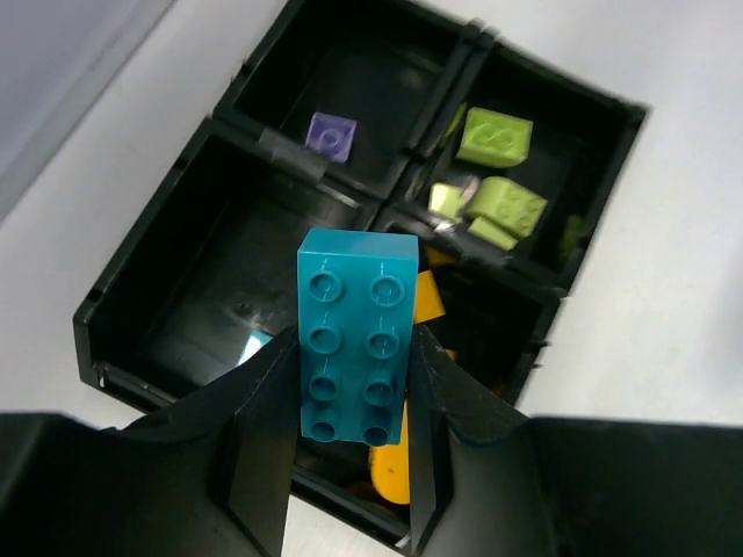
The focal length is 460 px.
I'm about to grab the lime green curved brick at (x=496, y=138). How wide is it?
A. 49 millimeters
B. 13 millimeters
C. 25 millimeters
A. 49 millimeters
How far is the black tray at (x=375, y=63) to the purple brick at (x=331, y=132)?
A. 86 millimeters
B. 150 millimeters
A. 86 millimeters
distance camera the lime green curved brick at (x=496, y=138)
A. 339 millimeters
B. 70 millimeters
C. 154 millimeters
A. 339 millimeters
